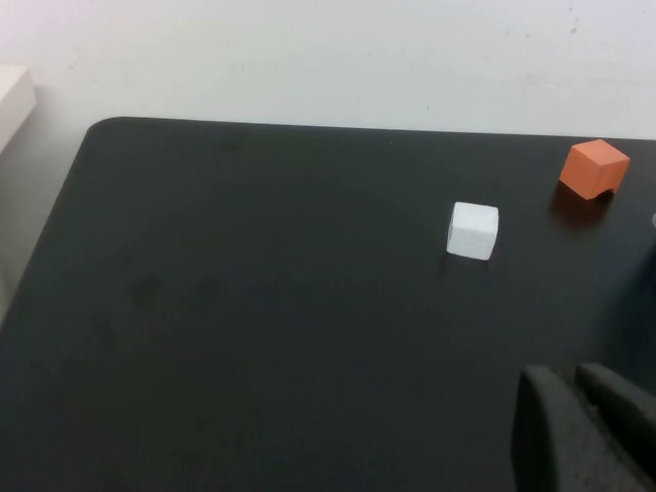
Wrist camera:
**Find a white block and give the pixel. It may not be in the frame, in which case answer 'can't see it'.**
(474, 232)

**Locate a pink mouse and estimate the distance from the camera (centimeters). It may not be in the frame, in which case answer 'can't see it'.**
can't see it

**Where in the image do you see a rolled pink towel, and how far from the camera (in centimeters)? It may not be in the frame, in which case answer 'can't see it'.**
can't see it

